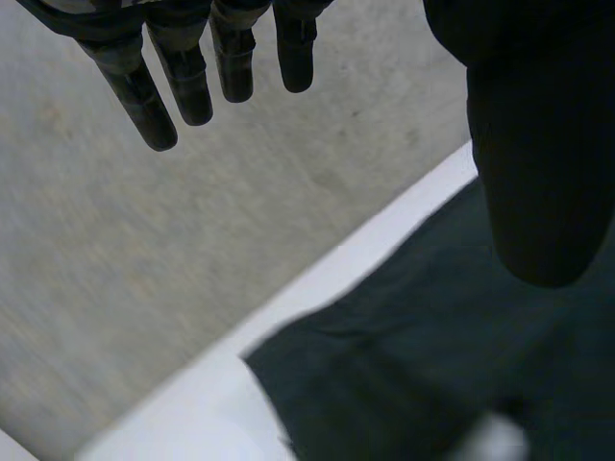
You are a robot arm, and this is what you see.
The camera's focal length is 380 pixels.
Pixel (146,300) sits 57.6 cm from the camera.
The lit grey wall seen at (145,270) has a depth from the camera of 57.1 cm.
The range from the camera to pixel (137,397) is 58.6 cm.
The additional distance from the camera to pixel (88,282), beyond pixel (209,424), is 9.1 cm.
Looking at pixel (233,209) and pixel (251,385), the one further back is pixel (233,209).
